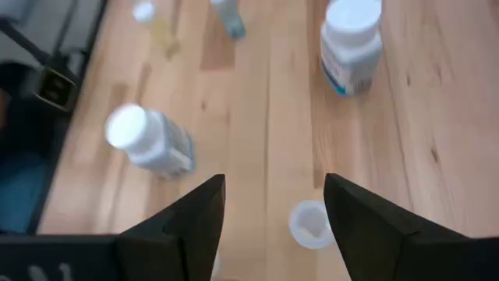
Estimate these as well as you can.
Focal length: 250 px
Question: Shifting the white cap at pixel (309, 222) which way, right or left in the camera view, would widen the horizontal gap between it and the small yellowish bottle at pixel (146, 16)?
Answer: right

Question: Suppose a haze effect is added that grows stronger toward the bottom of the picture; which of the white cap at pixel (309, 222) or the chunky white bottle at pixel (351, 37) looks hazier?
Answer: the white cap

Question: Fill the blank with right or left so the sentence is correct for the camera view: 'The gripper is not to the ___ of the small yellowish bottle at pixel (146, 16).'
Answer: left

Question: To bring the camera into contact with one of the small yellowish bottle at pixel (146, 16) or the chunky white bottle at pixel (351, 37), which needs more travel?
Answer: the small yellowish bottle

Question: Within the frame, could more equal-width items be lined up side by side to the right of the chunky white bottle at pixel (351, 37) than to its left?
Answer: no

